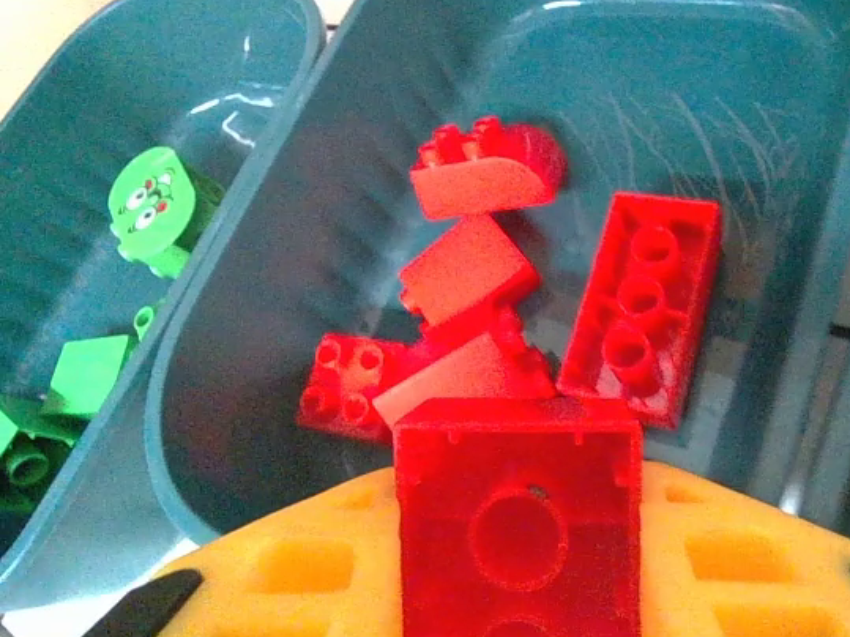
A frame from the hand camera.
hey, quick one: which side does the green bin @ (96, 93) need to scoot toward to be centred horizontally in the picture?
Answer:
right
I need the image direction: is the red bin @ (710, 46) up or down from the red brick @ (516, 519) in this shot?
Answer:
up
Considering only the image, should the red bin @ (710, 46) be slid left or right to align with the gripper?
Answer:
left
